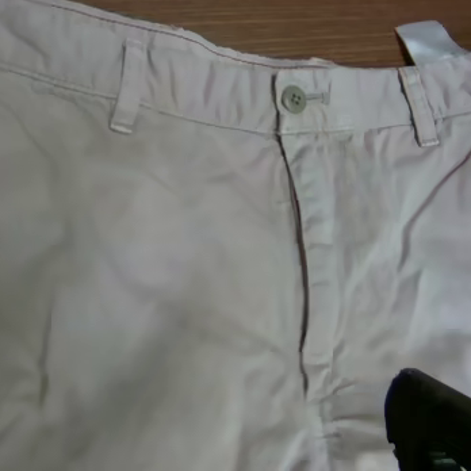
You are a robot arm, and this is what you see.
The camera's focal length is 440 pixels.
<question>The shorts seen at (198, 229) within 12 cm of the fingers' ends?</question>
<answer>no</answer>
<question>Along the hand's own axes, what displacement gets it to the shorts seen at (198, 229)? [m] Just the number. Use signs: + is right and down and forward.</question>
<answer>[0.009, 0.041, 0.158]</answer>
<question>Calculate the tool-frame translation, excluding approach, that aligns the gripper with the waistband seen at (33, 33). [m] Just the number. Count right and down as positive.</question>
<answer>[-0.087, -0.062]</answer>
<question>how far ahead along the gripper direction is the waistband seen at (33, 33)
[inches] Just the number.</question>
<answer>8.2</answer>
